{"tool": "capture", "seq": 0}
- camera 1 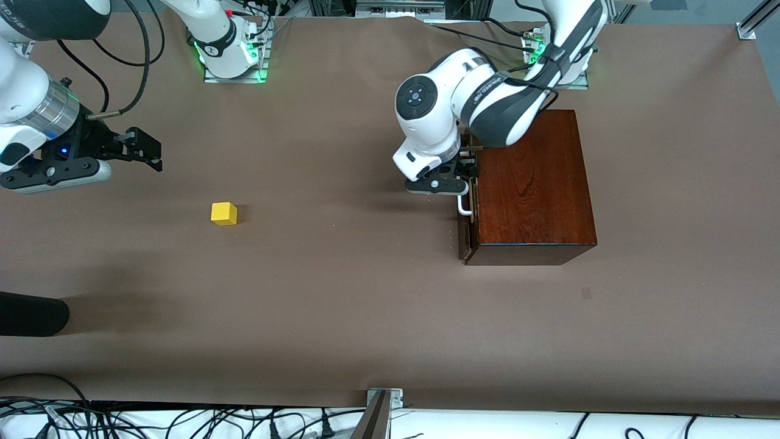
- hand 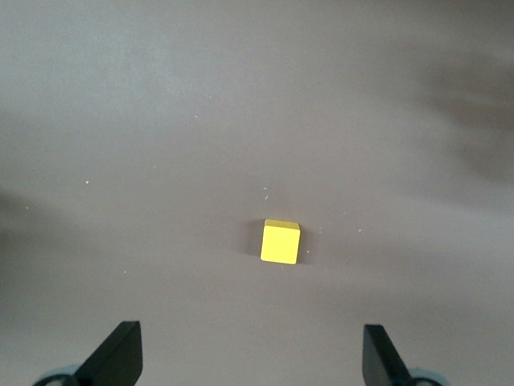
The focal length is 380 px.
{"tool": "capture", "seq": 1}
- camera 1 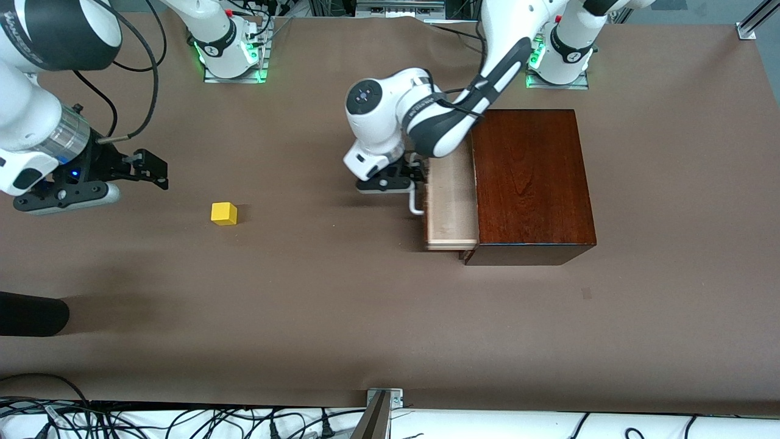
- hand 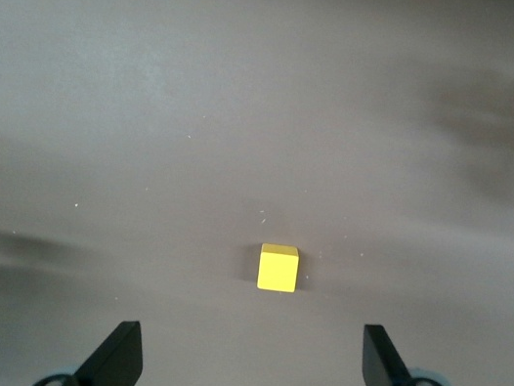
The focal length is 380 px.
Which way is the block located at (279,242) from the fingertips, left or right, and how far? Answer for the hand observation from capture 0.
Right by 13 millimetres
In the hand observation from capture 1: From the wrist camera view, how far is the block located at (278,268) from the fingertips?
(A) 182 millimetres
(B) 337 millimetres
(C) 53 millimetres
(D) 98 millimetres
B
